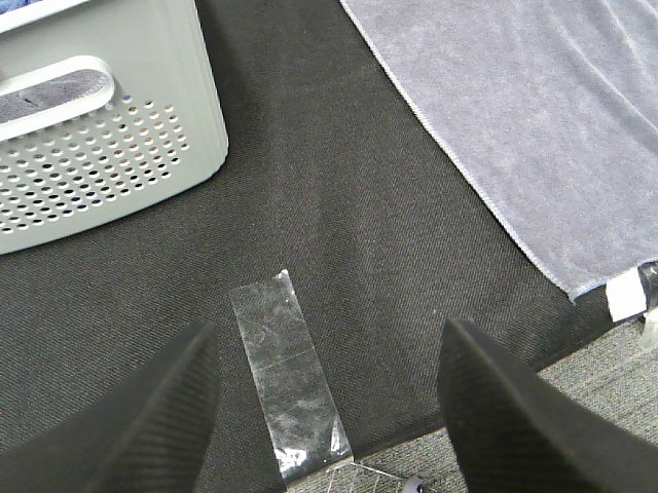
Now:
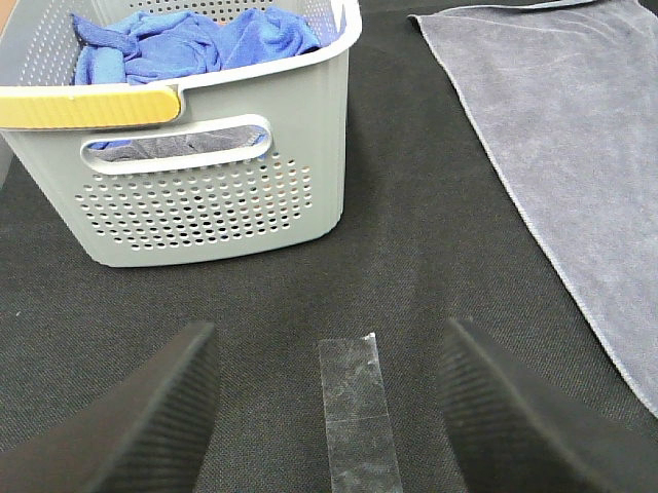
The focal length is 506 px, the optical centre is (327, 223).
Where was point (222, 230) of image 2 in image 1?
[91, 195]
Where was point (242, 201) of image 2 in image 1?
[103, 159]
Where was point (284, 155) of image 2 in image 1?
[137, 97]
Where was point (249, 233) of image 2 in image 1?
[124, 191]
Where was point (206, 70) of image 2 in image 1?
[26, 1]
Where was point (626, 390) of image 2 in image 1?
[533, 270]
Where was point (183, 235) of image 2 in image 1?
[45, 210]
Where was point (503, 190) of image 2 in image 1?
[393, 88]
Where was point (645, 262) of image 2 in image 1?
[537, 139]
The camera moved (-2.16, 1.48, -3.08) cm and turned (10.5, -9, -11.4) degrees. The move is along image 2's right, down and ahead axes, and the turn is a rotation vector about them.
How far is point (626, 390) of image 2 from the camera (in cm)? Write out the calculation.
Same point in image 1: (533, 270)
Lens distortion: small
Corrected for the turn = (533, 270) rotated by (-10.5, 9, 11.4) degrees = (619, 428)
Shift in y = 428 - 390 = 38 px
Pixels from centre = 428 - 223 = 205 px
Depth = (focal length * move down - pixels from centre * move ahead) / shift = (506 * 1.48 - 205 * (-3.08)) / 38 = (748.88 - (-631.4)) / 38 = 1380.28 / 38 = 36.3 cm
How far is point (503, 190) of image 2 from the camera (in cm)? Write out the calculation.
Same point in image 1: (393, 88)
Lens distortion: small
Corrected for the turn = (393, 88) rotated by (-10.5, 9, 11.4) degrees = (490, 204)
Shift in y = 204 - 190 = 14 px
Pixels from centre = 204 - 223 = -19 px
Depth = (focal length * move down - pixels from centre * move ahead) / shift = (506 * 1.48 - (-19) * (-3.08)) / 14 = (748.88 - 58.52) / 14 = 690.36 / 14 = 49.3 cm
